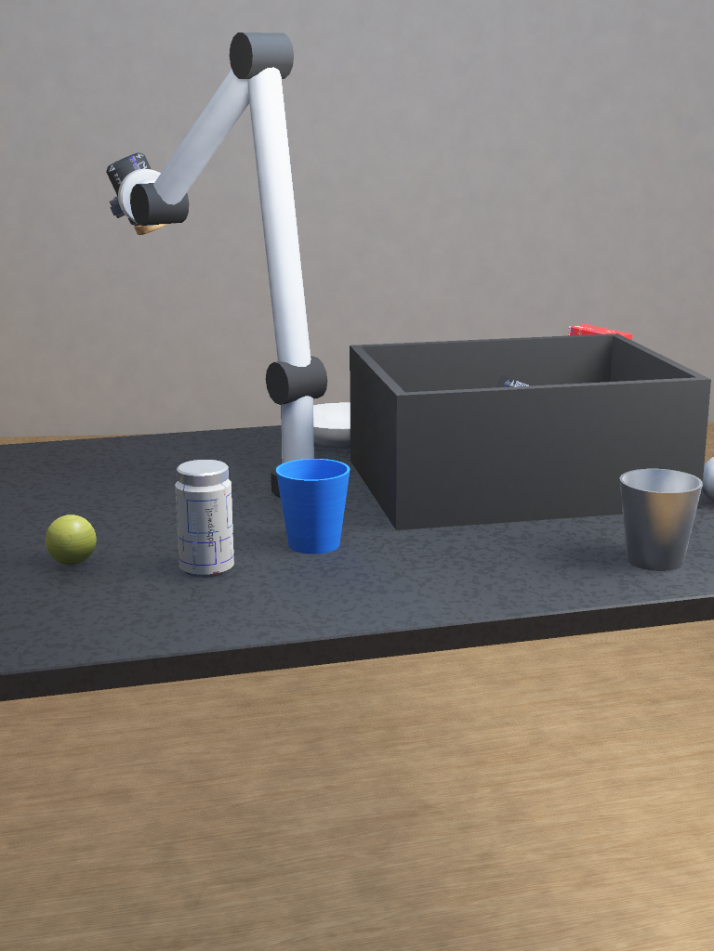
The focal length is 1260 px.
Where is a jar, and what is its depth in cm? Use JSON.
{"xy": [204, 518], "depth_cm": 137.6}
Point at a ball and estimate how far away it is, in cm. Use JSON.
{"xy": [71, 540], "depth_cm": 141.0}
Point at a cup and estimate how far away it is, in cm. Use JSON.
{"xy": [313, 502], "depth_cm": 144.2}
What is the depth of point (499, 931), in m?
1.993
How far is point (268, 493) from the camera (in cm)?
168.4
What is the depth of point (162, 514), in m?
1.607
